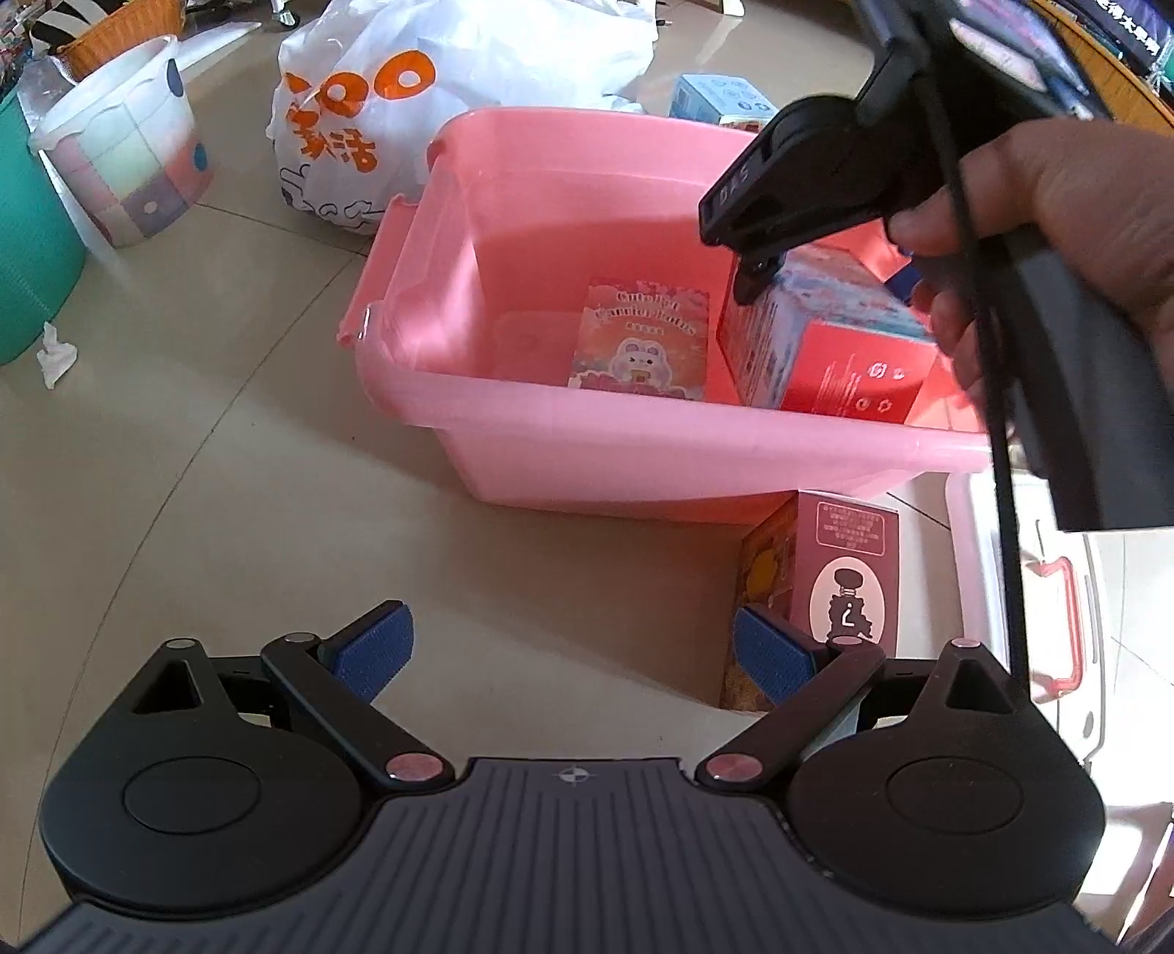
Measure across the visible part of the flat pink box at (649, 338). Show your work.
Real size ≈ 7.0 cm
Endpoints: (578, 331), (705, 345)
Size in pixels = √((705 - 578)² + (345 - 331)²) = 128 px
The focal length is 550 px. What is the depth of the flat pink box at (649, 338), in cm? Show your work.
Depth = focal length × real size / size in pixels = 550 × 7.0 / 128 = 30.1 cm
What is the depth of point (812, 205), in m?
0.160
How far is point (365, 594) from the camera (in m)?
0.298
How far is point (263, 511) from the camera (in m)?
0.312
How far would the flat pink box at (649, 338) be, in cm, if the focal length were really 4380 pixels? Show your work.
Depth = focal length × real size / size in pixels = 4380 × 7.0 / 128 = 239.5 cm
